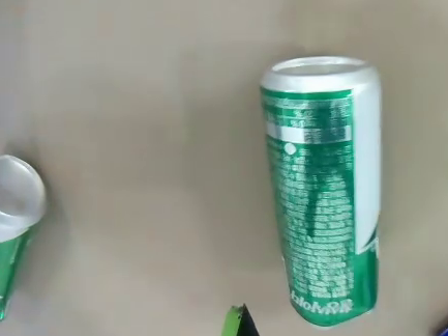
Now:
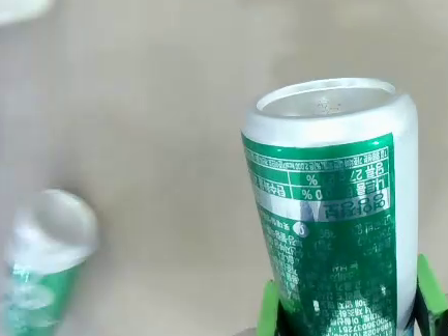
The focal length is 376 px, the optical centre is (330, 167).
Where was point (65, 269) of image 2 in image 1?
[11, 238]
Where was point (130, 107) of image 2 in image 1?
[82, 67]
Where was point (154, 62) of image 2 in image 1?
[107, 19]
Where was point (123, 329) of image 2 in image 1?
[79, 304]
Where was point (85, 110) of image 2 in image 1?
[37, 70]
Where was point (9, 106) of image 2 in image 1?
out of view
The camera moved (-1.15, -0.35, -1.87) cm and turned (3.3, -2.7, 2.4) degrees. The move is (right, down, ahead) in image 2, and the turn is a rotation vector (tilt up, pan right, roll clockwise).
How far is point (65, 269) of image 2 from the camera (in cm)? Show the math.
In image 1: (11, 238)
Lens distortion: too large to triangulate
Depth by eye: about 18.1 cm
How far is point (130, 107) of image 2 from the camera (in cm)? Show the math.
In image 1: (82, 67)
Lens distortion: too large to triangulate
Depth by eye: about 18.6 cm
